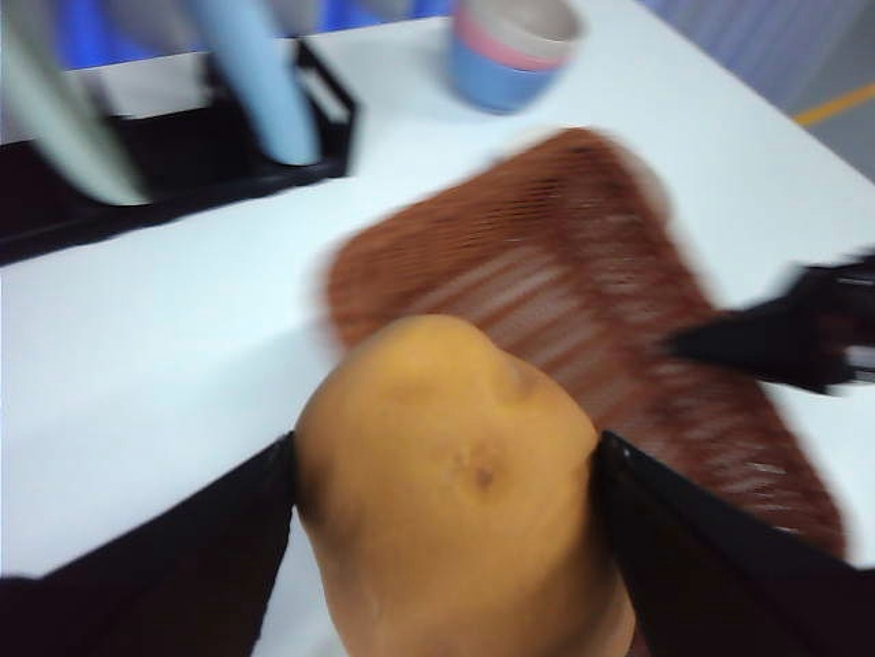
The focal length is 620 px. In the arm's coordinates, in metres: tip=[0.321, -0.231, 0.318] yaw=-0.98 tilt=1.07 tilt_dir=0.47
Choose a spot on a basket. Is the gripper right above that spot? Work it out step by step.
Basket: pixel (588, 344)
Where the gripper would land: (447, 455)
Error right in the picture: about 0.140 m
Error up in the picture: about 0.202 m
Picture right, in the arm's axes = (cos(yaw), sin(yaw)) = (cos(-0.98), sin(-0.98)) = (0.557, -0.830)
Picture up, in the arm's axes = (-sin(yaw), cos(yaw)) = (0.830, 0.557)
Move = error right * picture right + error up * picture up = 0.140 * (0.557, -0.830) + 0.202 * (0.830, 0.557) = (0.246, -0.004) m
New position = tip + move = (0.321, -0.231) + (0.246, -0.004) = (0.567, -0.235) m
Length of the move = sqrt(0.246^2 + (-0.004)^2) = 0.246 m
Lined up (within 0.02 m)? 0.246 >= 0.02, so no
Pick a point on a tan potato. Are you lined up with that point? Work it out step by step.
Tan potato: pixel (457, 507)
Where the gripper would land: (447, 455)
Error right in the picture: about -0.003 m
Error up in the picture: about -0.020 m
Picture right, in the arm's axes = (cos(yaw), sin(yaw)) = (cos(-0.98), sin(-0.98)) = (0.557, -0.830)
Picture up, in the arm's axes = (-sin(yaw), cos(yaw)) = (0.830, 0.557)
Move = error right * picture right + error up * picture up = -0.003 * (0.557, -0.830) + (-0.020) * (0.830, 0.557) = (-0.018, -0.009) m
New position = tip + move = (0.321, -0.231) + (-0.018, -0.009) = (0.303, -0.240) m
Length of the move = sqrt((-0.018)^2 + (-0.009)^2) = 0.02012 m
Lined up (within 0.02 m)? 0.02012 >= 0.02, so no
